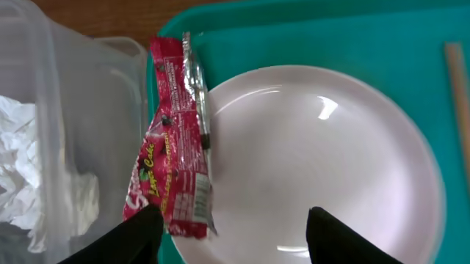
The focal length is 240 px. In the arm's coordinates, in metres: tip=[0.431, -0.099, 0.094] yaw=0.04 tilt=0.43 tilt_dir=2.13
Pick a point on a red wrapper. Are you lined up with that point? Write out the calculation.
Red wrapper: at (172, 139)
Going straight down, the gripper lands at: (261, 166)
Error right in the picture ≈ -0.058 m
Error up in the picture ≈ 0.023 m
Picture right, in the arm's axes = (cos(yaw), sin(yaw)) = (cos(0.04), sin(0.04)) = (0.999, 0.040)
Picture up, in the arm's axes = (-sin(yaw), cos(yaw)) = (-0.040, 0.999)
Move = error right · picture right + error up · picture up = -0.058 · (0.999, 0.040) + 0.023 · (-0.040, 0.999) = (-0.059, 0.021) m
Target = tip + move = (0.431, -0.099) + (-0.059, 0.021) = (0.372, -0.078) m
Distance to move = √((-0.059)² + 0.021²) = 0.063 m
Lined up (within 0.02 m)? 0.063 ≥ 0.02, so no
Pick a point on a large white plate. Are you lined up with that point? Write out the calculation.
Large white plate: at (316, 161)
Going straight down, the gripper lands at: (261, 166)
Error right in the picture ≈ 0.041 m
Error up in the picture ≈ 0.006 m
Picture right, in the arm's axes = (cos(yaw), sin(yaw)) = (cos(0.04), sin(0.04)) = (0.999, 0.040)
Picture up, in the arm's axes = (-sin(yaw), cos(yaw)) = (-0.040, 0.999)
Move = error right · picture right + error up · picture up = 0.041 · (0.999, 0.040) + 0.006 · (-0.040, 0.999) = (0.041, 0.008) m
Target = tip + move = (0.431, -0.099) + (0.041, 0.008) = (0.472, -0.091) m
Distance to move = √(0.041² + 0.008²) = 0.042 m
Lined up (within 0.02 m)? 0.042 ≥ 0.02, so no
